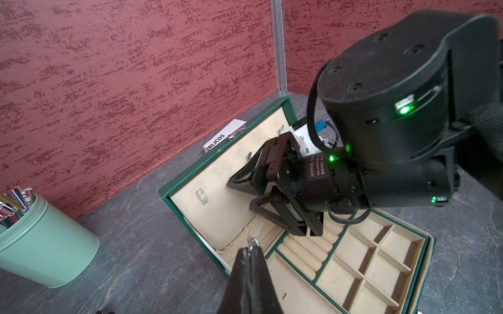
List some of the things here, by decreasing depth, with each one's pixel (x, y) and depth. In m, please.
- white printed sign: [235, 124], 0.598 m
- green jewelry box: [380, 264], 0.245 m

